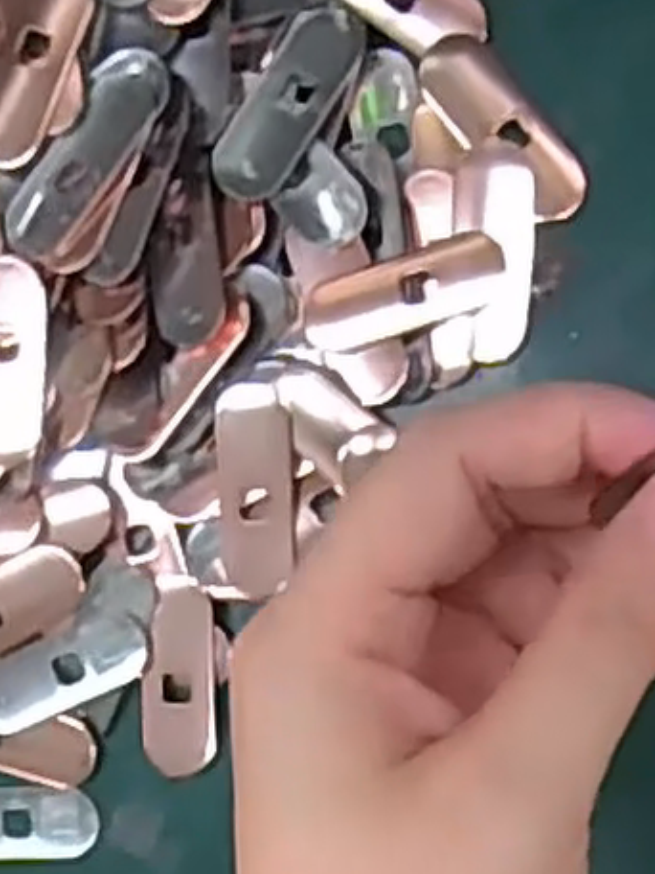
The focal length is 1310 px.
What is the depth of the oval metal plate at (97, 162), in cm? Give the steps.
Endpoints: (139, 48), (34, 264)
Actual size ≈ 5.8 cm
Apparent size = √((139 - 34)² + (264 - 48)²) = 240 px
Distance = focal length · actual size / apparent size = 1310 · 5.8 / 240 = 31.7 cm
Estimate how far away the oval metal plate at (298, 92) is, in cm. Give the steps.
Endpoints: (345, 10), (228, 196)
Actual size ≈ 5.3 cm
Apparent size = √((345 - 228)² + (196 - 10)²) = 220 px
Distance = focal length · actual size / apparent size = 1310 · 5.3 / 220 = 31.6 cm
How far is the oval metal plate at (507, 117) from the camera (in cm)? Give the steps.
Endpoints: (434, 46), (573, 215)
Actual size ≈ 5.2 cm
Apparent size = √((573 - 434)² + (215 - 46)²) = 219 px
Distance = focal length · actual size / apparent size = 1310 · 5.2 / 219 = 31.1 cm
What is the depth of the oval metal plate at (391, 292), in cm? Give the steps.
Endpoints: (303, 332), (502, 256)
Actual size ≈ 5.1 cm
Apparent size = √((502 - 303)² + (332 - 256)²) = 213 px
Distance = focal length · actual size / apparent size = 1310 · 5.1 / 213 = 31.4 cm
